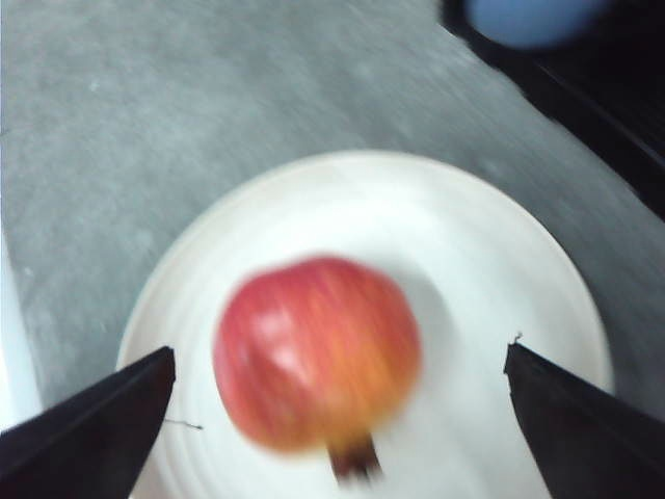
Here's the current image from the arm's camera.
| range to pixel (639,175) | 0.21m |
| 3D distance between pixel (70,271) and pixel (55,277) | 0.01m |
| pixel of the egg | not in view |
